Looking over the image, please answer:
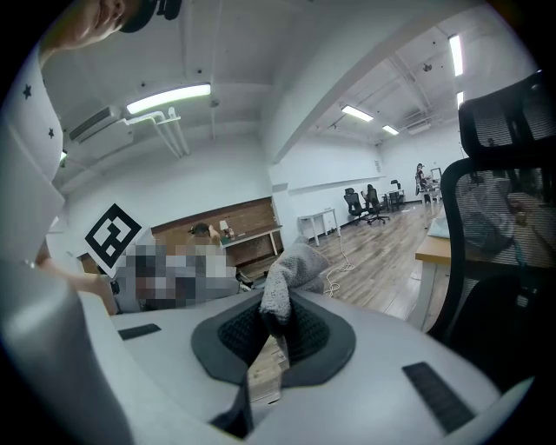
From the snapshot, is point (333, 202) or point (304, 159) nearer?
point (304, 159)

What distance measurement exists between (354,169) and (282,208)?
10.430 ft

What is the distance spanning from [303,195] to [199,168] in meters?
2.547

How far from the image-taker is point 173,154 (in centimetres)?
215.8

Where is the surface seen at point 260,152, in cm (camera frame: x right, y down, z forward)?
(-46.8, -170.5, 287.6)

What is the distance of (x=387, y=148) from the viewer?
417.1cm

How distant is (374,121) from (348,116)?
126.2cm

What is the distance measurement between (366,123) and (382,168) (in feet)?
8.088

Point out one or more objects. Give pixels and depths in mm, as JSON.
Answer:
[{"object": "cloth", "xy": [291, 265], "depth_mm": 114}]

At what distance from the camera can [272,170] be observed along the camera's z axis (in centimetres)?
278.6

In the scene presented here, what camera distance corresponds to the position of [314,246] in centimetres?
295.5

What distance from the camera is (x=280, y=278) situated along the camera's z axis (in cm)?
10.0

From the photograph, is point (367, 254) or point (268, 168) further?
point (268, 168)

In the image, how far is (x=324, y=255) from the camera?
2.356 meters

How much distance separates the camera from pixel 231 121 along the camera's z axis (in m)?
2.228

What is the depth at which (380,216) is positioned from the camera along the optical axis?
3.299 meters

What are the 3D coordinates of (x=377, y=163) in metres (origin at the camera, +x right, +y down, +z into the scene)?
(4.255, -2.634, 4.651)
